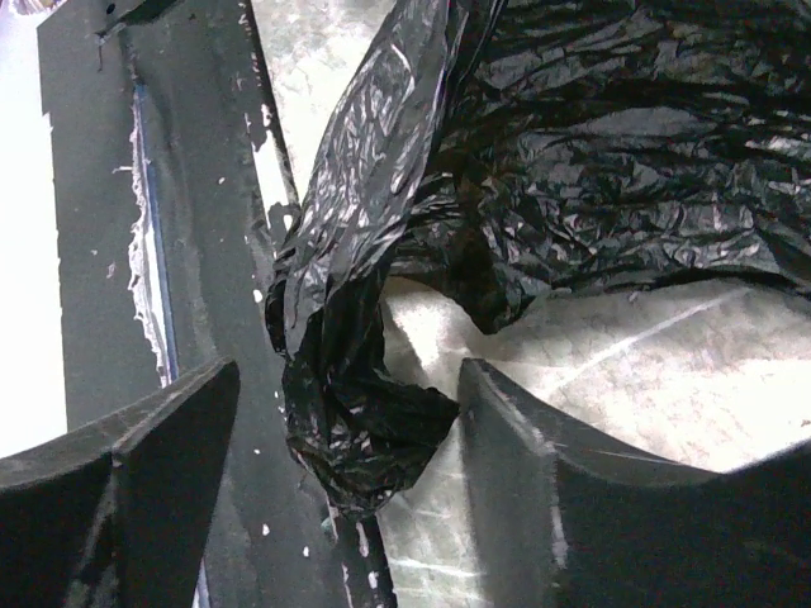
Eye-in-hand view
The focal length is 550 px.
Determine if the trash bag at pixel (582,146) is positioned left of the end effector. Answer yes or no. no
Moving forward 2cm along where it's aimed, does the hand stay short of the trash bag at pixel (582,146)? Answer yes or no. yes
